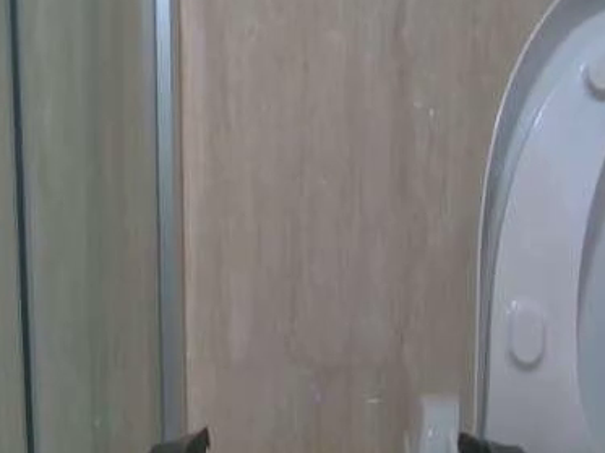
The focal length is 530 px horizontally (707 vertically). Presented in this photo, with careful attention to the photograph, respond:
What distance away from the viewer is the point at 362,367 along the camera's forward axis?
83.0 centimetres

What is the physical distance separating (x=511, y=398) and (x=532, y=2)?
528mm

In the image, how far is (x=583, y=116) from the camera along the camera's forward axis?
0.478 metres

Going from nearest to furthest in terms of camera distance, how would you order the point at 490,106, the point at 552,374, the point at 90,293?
the point at 552,374 < the point at 90,293 < the point at 490,106

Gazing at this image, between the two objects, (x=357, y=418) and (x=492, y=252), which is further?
(x=357, y=418)

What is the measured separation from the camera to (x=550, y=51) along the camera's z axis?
0.502m

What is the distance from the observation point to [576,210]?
0.465 m

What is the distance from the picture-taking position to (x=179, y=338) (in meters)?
0.836

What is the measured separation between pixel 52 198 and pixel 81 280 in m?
0.096

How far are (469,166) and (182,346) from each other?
503mm

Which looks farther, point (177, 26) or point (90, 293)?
point (177, 26)

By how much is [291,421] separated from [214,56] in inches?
17.76

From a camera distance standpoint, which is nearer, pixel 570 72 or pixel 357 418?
pixel 570 72

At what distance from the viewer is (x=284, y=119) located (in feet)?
2.733

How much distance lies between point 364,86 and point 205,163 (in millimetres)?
265

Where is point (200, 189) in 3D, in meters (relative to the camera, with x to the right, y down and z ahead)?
(-0.163, -0.043, 0.847)

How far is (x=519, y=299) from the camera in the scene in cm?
46.3

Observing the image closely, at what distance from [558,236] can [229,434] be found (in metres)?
0.577

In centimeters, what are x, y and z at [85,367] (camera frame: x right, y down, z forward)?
(-26.8, 13.1, 64.2)

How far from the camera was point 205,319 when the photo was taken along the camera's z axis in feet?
2.789

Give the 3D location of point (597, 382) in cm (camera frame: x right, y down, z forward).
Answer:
(30.9, 12.2, 53.2)

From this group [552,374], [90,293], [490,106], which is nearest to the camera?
[552,374]

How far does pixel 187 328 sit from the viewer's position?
0.855 meters
